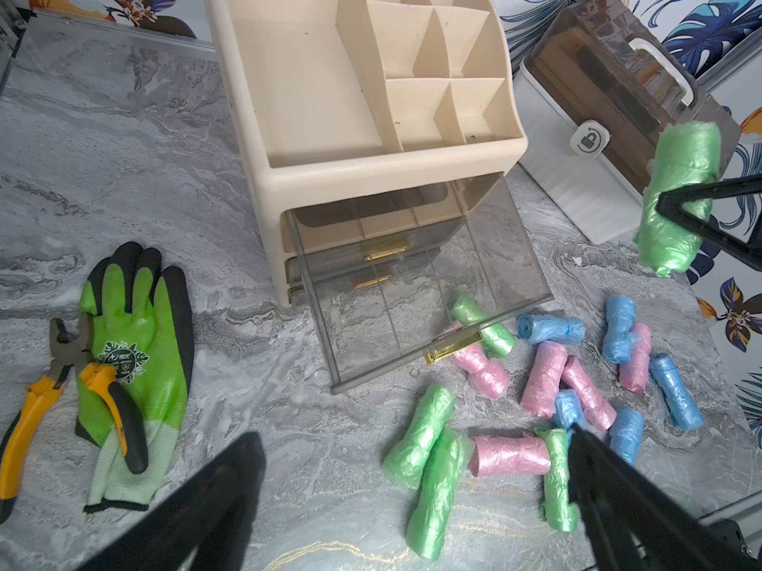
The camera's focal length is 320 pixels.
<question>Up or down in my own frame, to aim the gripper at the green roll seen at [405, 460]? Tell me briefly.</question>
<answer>Go down.</answer>
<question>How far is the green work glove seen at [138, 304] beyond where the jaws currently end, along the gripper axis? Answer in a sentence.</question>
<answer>Only counting the approach direction, the green work glove seen at [138, 304] is forward of the fingertip plane by 22.0 cm.</answer>
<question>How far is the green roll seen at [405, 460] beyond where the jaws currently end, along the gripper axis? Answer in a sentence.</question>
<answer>Only counting the approach direction, the green roll seen at [405, 460] is forward of the fingertip plane by 16.7 cm.</answer>
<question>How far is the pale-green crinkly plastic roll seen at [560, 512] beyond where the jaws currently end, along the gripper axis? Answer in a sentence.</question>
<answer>Only counting the approach direction, the pale-green crinkly plastic roll seen at [560, 512] is forward of the fingertip plane by 16.4 cm.</answer>
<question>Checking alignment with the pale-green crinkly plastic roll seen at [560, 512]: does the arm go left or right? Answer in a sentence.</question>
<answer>With the gripper as reference, the pale-green crinkly plastic roll seen at [560, 512] sits to the right.</answer>
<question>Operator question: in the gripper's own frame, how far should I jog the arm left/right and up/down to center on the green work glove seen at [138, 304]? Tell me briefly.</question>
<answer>Go 29.2 cm left and 9.2 cm down.</answer>
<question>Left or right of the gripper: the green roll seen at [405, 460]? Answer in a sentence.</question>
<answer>The side of the gripper that the green roll seen at [405, 460] is on is the left.</answer>
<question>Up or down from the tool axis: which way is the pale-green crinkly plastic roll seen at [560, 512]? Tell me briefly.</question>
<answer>Go down.</answer>
